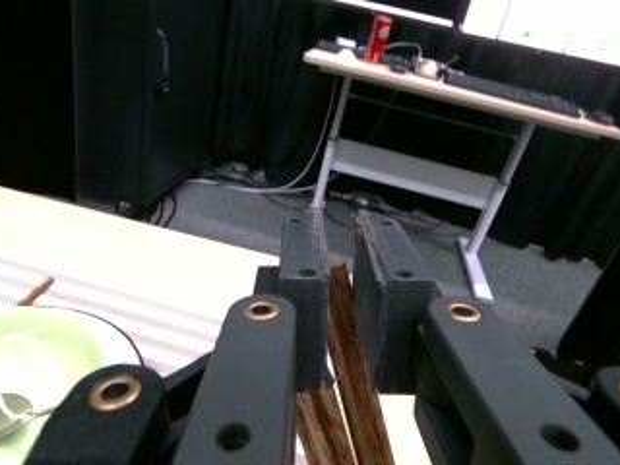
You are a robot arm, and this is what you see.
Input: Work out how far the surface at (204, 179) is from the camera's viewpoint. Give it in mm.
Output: 2110 millimeters
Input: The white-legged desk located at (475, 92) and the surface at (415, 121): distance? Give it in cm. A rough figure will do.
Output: 59 centimeters
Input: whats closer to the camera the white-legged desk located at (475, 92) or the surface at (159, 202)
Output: the white-legged desk located at (475, 92)
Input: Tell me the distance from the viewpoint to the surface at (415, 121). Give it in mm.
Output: 1936 millimeters
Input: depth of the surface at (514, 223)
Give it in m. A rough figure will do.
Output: 2.09 meters
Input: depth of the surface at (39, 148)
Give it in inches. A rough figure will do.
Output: 54 inches
